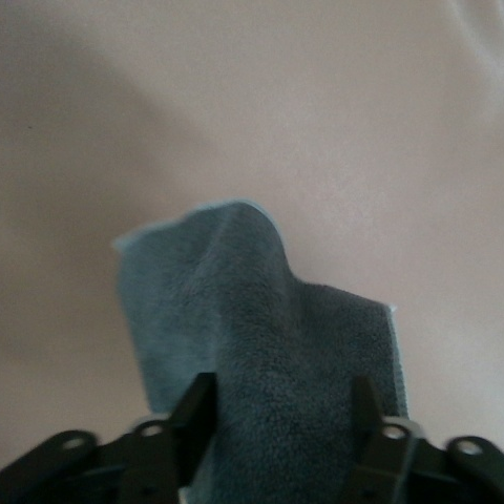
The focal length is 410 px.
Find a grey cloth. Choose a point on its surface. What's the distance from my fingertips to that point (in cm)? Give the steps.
Where the fingertips would meet: at (284, 410), depth ≈ 16.4 cm
Grey cloth: at (214, 301), depth ≈ 16.5 cm
Forward = object depth − fingertip depth = 16.5 − 16.4 = 0.1 cm
Right of the fingertips ≈ -2.8 cm
Down from the fingertips ≈ -4.4 cm
Straight-line distance = √(forward² + right² + down²) = √(0.1² + (-2.8)² + (-4.4)²) = 5.2 cm
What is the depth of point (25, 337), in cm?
44.8
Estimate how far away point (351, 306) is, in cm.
18.1
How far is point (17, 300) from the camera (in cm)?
42.8
